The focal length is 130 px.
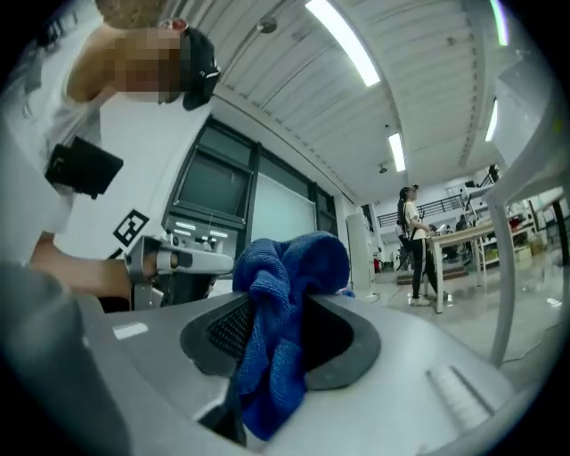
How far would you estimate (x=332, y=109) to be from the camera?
5.526ft

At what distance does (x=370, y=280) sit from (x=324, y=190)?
251.5cm

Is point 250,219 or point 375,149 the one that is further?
point 375,149

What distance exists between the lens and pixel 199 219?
130.3cm

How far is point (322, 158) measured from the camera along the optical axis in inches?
108.09

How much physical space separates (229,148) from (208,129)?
44.1 centimetres

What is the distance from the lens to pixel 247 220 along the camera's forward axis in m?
1.616

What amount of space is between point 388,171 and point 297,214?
2754mm

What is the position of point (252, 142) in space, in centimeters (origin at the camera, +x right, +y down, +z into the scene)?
(-52.6, -141.8, 210.8)

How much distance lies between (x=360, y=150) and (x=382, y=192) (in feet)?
7.303

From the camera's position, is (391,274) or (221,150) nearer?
(221,150)

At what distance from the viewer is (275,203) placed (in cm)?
221.6

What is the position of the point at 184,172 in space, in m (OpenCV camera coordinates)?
(-1.024, -0.546, 1.179)

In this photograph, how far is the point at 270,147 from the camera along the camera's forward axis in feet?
7.407

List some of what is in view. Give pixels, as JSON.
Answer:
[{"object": "cloth", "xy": [282, 313]}]

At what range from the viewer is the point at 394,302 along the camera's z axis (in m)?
1.379

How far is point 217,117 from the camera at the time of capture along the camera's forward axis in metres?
1.609

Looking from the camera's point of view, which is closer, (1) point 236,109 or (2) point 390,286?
(1) point 236,109
